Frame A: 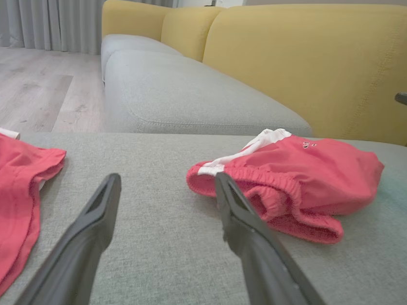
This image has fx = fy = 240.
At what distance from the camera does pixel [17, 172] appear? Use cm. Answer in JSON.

{"result_cm": 16.5}

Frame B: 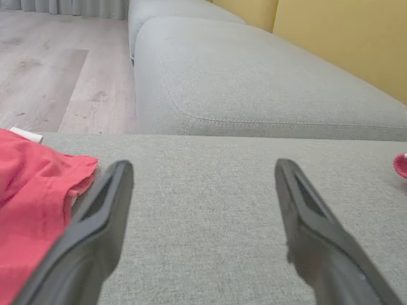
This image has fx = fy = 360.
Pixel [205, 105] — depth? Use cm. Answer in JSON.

{"result_cm": 62.1}

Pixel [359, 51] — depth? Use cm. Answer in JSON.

{"result_cm": 101.6}

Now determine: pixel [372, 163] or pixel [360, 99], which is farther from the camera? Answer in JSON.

{"result": "pixel [360, 99]"}

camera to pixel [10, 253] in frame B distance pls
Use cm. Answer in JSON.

{"result_cm": 21.9}

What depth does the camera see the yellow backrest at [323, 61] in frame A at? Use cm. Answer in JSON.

{"result_cm": 78.0}

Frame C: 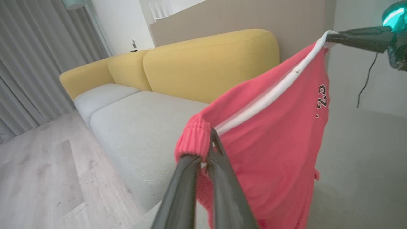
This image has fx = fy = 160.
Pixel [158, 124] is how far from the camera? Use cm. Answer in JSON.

{"result_cm": 78.3}

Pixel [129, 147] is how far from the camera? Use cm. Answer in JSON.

{"result_cm": 69.6}

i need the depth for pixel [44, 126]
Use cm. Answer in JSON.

{"result_cm": 241.0}

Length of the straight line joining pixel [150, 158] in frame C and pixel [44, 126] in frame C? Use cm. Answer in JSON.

{"result_cm": 300.7}

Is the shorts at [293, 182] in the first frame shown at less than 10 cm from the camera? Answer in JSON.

{"result": false}

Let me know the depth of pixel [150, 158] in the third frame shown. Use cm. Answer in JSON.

{"result_cm": 59.7}

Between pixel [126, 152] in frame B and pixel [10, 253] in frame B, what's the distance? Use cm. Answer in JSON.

{"result_cm": 16.8}

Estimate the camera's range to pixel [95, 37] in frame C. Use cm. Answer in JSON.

{"result_cm": 279.8}

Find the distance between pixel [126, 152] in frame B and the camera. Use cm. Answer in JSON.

{"result_cm": 36.9}

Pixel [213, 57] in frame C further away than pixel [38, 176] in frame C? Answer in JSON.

{"result": false}

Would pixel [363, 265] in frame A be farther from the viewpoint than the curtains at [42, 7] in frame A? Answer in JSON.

{"result": false}

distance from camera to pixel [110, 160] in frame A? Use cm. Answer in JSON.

{"result_cm": 26.7}

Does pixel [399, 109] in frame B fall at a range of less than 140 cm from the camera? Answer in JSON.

{"result": true}

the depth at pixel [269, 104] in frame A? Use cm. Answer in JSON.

{"result_cm": 76.3}

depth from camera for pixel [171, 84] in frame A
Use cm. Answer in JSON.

{"result_cm": 71.8}

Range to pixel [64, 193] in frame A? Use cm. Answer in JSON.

{"result_cm": 20.2}

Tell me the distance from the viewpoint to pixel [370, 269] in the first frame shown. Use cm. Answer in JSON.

{"result_cm": 20.5}

